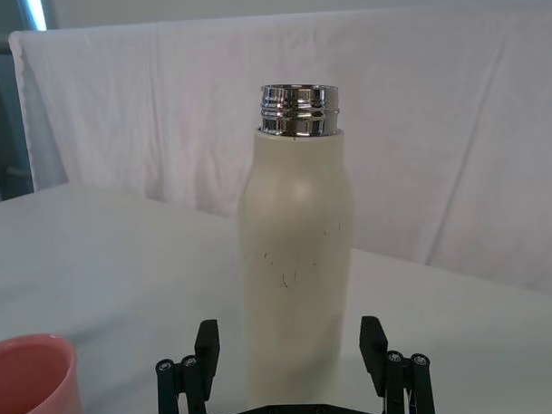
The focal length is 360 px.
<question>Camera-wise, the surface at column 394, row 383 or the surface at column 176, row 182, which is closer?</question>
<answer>the surface at column 394, row 383</answer>
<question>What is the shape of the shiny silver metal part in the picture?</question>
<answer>The shiny silver metal part is cylindrical.</answer>
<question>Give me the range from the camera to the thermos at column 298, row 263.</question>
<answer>0.180 metres</answer>
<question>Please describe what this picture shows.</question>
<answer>A cream-coloured bottle with a silver metal neck stands on a white table between black gripper fingers, with part of a pink cup at the lower left and a white cloth hanging behind.</answer>
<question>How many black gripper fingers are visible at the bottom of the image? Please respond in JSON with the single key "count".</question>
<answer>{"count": 2}</answer>
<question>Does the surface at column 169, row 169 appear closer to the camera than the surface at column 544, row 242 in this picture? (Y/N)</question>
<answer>N</answer>
